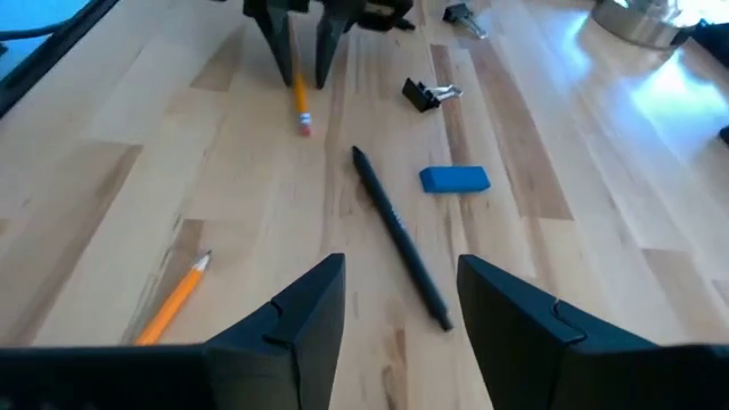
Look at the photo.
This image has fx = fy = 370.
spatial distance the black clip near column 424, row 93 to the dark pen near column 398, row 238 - 5.8in
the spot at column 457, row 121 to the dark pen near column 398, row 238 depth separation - 3.5in
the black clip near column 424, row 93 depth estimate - 12.5in
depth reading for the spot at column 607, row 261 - 9.8in
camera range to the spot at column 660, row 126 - 14.5in
